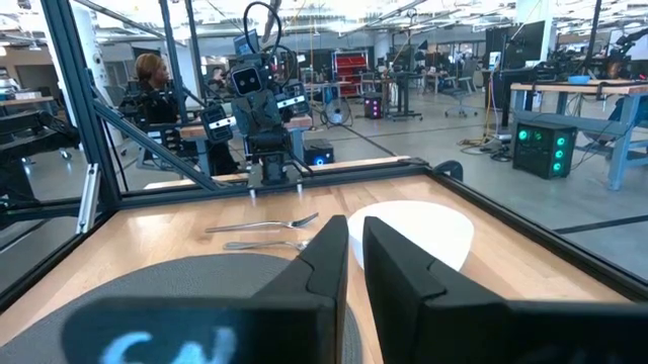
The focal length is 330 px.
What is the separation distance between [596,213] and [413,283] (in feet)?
10.458

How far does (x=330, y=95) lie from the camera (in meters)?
4.888

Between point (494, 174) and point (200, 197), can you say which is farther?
point (494, 174)

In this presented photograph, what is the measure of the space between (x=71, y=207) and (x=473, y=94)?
556.8 cm

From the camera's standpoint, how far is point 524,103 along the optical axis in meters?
3.644

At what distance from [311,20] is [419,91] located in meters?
2.049

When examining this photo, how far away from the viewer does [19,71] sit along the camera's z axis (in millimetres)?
3844

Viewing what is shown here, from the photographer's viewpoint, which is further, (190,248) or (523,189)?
(523,189)

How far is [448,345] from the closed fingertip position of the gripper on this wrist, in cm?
6.0

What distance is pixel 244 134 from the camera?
1.820 ft

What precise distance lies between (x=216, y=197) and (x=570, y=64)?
3.822 meters

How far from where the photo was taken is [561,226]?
2309 millimetres

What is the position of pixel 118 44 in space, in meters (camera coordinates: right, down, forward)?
(-2.449, -1.618, 3.910)

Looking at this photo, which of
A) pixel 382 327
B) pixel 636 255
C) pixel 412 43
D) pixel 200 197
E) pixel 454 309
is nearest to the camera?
pixel 454 309

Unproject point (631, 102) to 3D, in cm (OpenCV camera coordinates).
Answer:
(262.1, -65.1, 276.3)

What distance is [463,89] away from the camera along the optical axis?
5106 mm

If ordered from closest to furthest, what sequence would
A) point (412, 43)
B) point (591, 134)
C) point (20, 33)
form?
point (591, 134)
point (20, 33)
point (412, 43)

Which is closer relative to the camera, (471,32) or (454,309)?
(454,309)

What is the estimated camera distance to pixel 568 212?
250.3cm

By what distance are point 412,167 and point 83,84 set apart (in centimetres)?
74.5

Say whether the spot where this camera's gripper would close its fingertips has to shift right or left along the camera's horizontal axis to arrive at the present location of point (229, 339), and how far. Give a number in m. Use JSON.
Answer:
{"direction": "left", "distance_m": 0.021}

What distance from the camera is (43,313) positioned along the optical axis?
394 mm

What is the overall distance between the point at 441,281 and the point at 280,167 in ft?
2.339

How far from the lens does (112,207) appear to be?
2.319 ft

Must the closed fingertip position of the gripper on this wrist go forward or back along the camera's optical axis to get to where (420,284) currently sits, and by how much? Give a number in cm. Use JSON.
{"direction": "back", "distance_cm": 4.7}

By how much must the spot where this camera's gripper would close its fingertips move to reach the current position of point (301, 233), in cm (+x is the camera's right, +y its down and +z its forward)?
(-4.7, 7.4, 45.4)

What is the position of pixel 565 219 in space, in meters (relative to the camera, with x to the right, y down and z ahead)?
(1.794, 0.300, 2.401)
